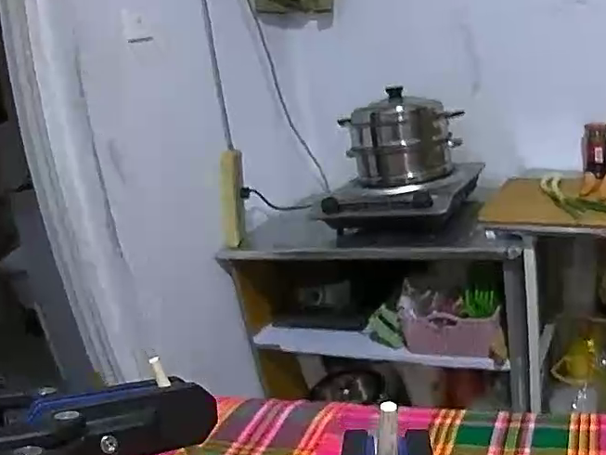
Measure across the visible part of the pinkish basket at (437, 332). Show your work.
True span ≈ 21.7 cm
Edge pixels: (403, 336), (498, 333)
Span in pixels = √((498 − 403)² + (336 − 333)²) = 95 px
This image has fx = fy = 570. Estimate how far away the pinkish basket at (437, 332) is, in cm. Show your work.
Distance from the camera = focal length × true span ÷ span in pixels = 570 × 21.7 ÷ 95 = 130.2 cm
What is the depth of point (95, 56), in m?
1.005
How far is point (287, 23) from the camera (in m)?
1.538
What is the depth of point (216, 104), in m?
1.308
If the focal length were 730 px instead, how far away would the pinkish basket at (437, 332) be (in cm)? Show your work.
Distance from the camera = focal length × true span ÷ span in pixels = 730 × 21.7 ÷ 95 = 166.7 cm
